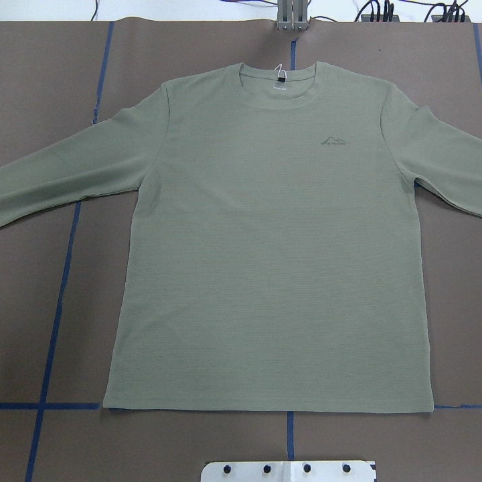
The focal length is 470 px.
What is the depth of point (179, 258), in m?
0.84
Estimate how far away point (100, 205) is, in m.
0.88
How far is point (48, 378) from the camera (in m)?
0.77
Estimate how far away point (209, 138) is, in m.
0.93
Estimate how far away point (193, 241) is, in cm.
85.4
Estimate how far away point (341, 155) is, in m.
0.92
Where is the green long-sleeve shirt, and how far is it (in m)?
(272, 259), 0.846 m
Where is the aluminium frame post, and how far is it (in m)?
(292, 15), 0.986 m
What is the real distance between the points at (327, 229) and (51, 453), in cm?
57.9
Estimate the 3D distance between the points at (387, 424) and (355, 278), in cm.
24.4
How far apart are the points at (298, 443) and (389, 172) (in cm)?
51.2
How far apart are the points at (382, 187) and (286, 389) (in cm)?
41.1
